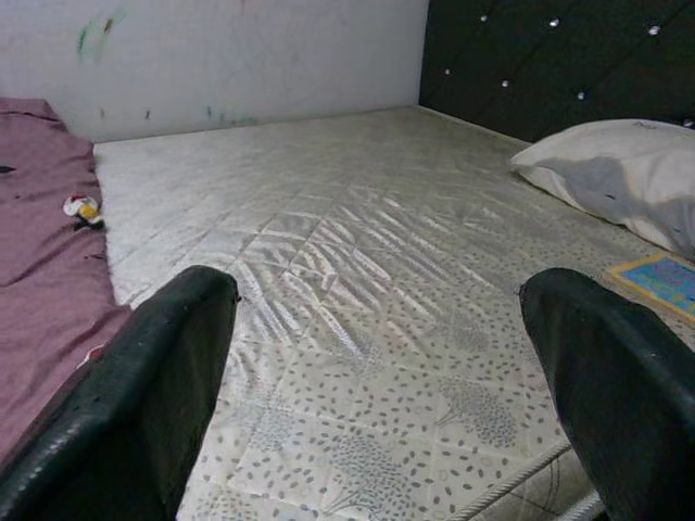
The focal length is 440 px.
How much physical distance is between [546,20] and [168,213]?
3.935 feet

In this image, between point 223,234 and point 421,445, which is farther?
point 223,234

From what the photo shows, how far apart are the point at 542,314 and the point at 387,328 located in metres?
0.56

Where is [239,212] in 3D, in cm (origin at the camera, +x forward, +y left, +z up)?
(95.4, 23.1, 9.2)

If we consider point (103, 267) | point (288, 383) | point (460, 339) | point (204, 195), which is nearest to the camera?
point (288, 383)

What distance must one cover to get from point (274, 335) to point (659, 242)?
2.628ft

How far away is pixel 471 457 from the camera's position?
0.48 m

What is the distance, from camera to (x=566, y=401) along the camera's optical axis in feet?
0.29

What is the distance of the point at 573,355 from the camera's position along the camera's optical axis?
0.09 meters

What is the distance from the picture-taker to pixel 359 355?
60.2cm

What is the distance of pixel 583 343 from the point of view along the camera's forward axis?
0.08 meters

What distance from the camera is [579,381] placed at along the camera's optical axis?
8.4 cm

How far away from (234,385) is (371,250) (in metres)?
0.38

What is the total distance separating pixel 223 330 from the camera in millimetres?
95

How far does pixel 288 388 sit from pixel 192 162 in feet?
2.76

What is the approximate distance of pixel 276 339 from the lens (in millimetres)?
626

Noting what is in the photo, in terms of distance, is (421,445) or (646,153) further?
(646,153)

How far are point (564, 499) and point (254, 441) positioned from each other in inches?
13.44

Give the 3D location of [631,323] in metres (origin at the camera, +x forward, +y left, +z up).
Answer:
(0.073, -0.047, -0.011)

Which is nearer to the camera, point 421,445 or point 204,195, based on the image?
point 421,445

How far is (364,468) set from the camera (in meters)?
0.46

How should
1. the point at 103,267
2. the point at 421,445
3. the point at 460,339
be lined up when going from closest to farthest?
the point at 421,445 → the point at 460,339 → the point at 103,267

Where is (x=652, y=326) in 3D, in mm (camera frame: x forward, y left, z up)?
(72, -50, -12)
